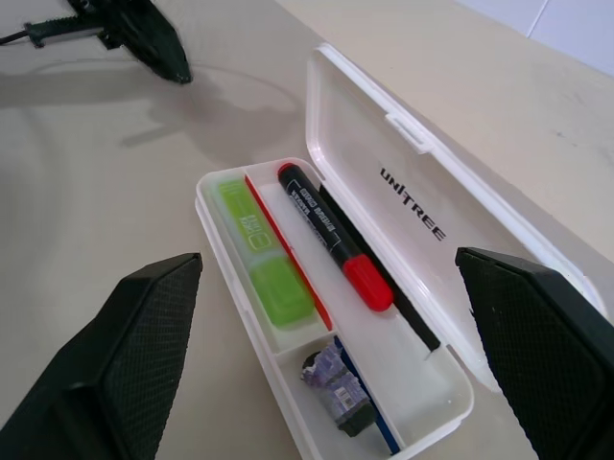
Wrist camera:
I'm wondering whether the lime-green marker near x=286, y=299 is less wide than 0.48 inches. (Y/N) N
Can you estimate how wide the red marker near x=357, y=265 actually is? 0.6 inches
